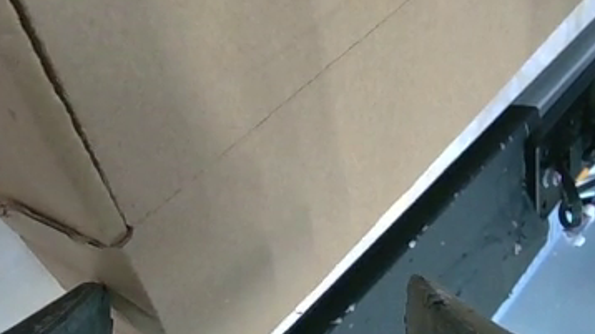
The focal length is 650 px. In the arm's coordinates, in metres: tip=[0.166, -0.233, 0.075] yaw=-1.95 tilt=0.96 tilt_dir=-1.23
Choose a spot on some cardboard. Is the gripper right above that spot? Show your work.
Cardboard: pixel (193, 37)
Spot straight below the gripper: (248, 293)
Gap right in the image ≈ -0.019 m
Gap up in the image ≈ 0.058 m
Image right, in the arm's axes = (cos(yaw), sin(yaw)) = (cos(-1.95), sin(-1.95)) = (-0.370, -0.929)
Image up, in the arm's axes = (-sin(yaw), cos(yaw)) = (0.929, -0.370)
Move = gap right × image right + gap up × image up = -0.019 × (-0.370, -0.929) + 0.058 × (0.929, -0.370) = (0.061, -0.004) m
Target = tip + move = (0.166, -0.233) + (0.061, -0.004) = (0.227, -0.237) m
Length of the move = √(0.061² + (-0.004)²) = 0.061 m
Lined up (within 0.02 m)? 0.061 ≥ 0.02, so no
